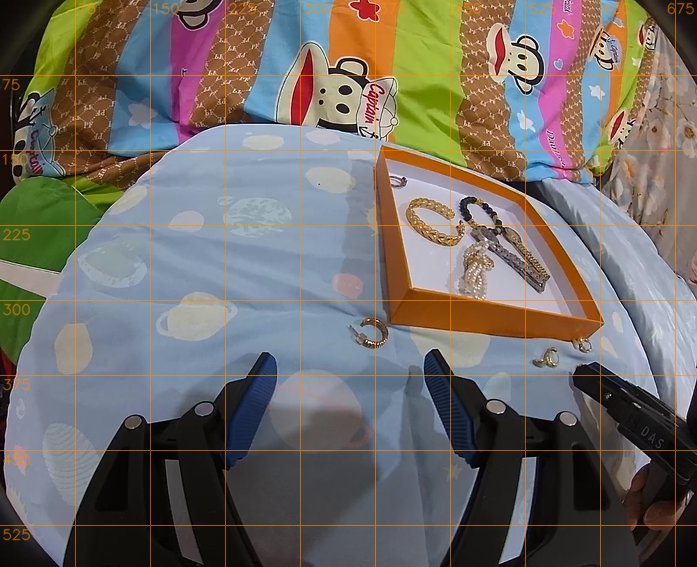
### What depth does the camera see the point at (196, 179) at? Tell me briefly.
Roughly 8.1 inches.

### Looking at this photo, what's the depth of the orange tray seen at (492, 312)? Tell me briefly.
Estimated at 5.7 inches.

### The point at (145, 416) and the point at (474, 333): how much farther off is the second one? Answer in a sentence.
It's 2.9 inches deeper.

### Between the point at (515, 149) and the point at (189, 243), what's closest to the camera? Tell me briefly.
Going with the point at (189, 243).

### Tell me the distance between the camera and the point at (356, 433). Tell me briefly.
Depth: 4.3 inches.

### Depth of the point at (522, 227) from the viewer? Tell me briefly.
Looks like 11.3 inches.

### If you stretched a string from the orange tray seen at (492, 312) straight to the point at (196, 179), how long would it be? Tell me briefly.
Best guess: 10.3 inches.

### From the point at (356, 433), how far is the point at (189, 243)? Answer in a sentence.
My estimate is 6.1 inches.

